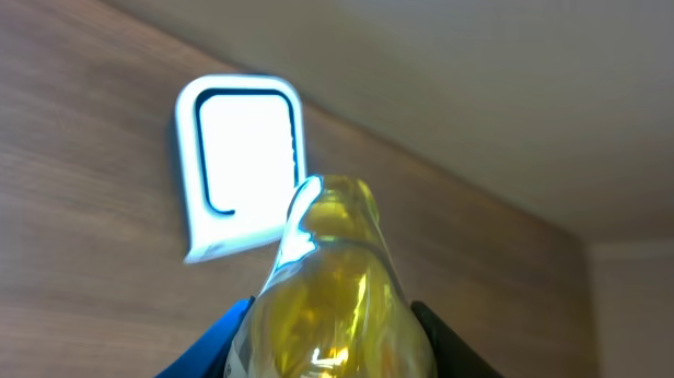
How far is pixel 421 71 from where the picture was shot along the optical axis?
31.9cm

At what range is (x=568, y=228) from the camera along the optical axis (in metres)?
0.63

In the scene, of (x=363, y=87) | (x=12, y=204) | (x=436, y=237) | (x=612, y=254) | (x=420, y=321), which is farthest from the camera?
(x=612, y=254)

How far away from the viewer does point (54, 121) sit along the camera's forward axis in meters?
0.25

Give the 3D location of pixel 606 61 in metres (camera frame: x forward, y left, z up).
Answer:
(0.272, -0.206, 0.098)

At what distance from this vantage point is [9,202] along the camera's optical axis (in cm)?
22.8

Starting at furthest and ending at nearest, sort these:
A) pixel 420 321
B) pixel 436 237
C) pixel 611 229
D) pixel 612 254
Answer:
pixel 612 254 > pixel 611 229 > pixel 436 237 > pixel 420 321

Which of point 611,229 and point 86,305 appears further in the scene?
point 611,229

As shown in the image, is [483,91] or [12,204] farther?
[483,91]

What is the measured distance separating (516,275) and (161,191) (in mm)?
500

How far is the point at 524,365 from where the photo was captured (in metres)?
0.50

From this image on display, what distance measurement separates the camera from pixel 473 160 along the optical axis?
455 millimetres

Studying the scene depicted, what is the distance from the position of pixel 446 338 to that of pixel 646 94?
0.35 m

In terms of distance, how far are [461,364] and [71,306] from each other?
26.9 cm

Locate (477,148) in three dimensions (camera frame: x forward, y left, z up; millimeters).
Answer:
(427, -169, 49)

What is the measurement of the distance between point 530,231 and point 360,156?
0.35 meters

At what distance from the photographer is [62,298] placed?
0.23m

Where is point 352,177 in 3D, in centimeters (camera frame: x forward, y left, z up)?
(39.8, -1.8, 1.3)

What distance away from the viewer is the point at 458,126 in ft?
1.28

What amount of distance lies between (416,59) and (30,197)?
0.31 m

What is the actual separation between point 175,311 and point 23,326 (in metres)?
0.09

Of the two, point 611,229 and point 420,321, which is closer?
point 420,321

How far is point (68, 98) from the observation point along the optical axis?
0.852 ft
